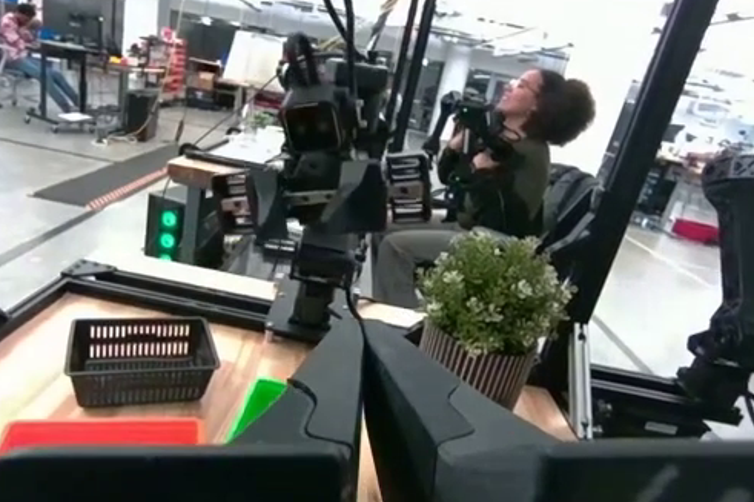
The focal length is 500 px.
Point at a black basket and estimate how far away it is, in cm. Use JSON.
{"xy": [128, 376], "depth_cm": 52.4}
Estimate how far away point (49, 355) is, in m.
0.593
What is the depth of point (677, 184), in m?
4.790
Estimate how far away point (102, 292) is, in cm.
74.2
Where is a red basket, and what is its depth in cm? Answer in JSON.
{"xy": [149, 430], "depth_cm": 43.4}
